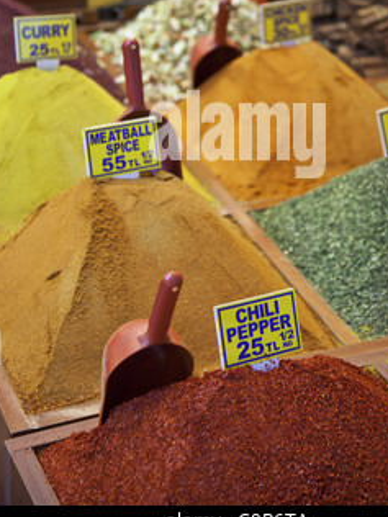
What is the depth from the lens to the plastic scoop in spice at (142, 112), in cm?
149.9
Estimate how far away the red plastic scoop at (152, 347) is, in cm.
110.3
